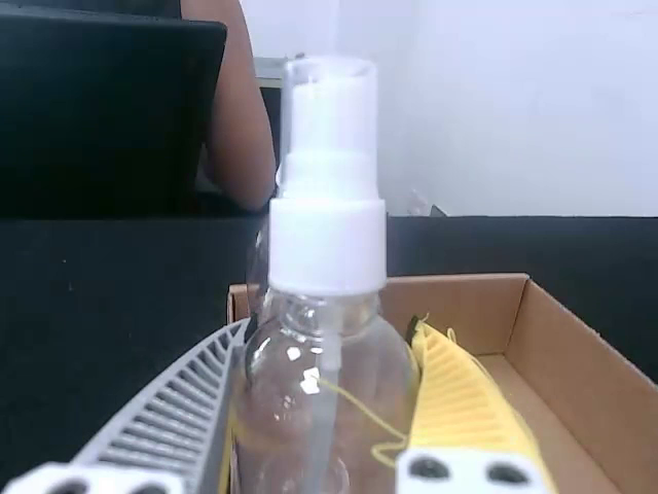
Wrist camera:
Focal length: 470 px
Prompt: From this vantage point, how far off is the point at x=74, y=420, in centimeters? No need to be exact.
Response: 21 centimeters

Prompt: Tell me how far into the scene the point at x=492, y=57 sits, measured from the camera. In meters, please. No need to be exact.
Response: 0.95 meters

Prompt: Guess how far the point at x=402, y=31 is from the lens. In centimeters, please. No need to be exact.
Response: 131 centimeters

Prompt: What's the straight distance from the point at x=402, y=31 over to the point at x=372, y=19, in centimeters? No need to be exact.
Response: 15 centimeters

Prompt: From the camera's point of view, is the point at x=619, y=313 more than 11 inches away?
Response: yes

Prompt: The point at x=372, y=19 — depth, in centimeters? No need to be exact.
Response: 142 centimeters

